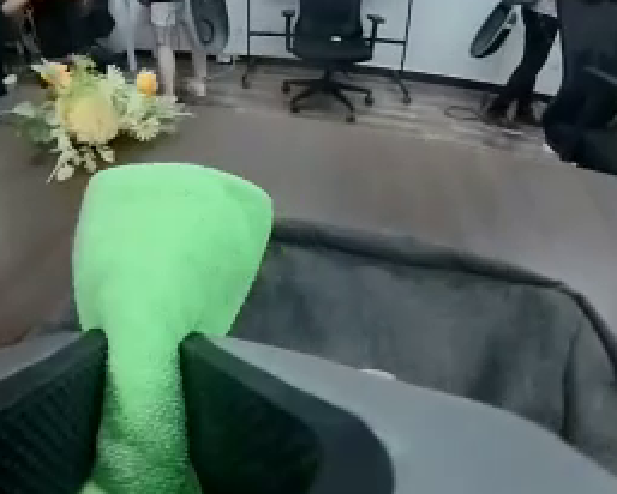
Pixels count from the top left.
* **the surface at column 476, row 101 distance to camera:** 279.0cm.
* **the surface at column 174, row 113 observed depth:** 41.1cm.
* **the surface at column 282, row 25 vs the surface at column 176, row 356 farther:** The surface at column 282, row 25.
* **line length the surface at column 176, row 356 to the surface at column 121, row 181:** 5.7cm.
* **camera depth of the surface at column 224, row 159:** 39.2cm.
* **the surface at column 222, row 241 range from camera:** 11.2cm.
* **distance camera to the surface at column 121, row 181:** 10.4cm.
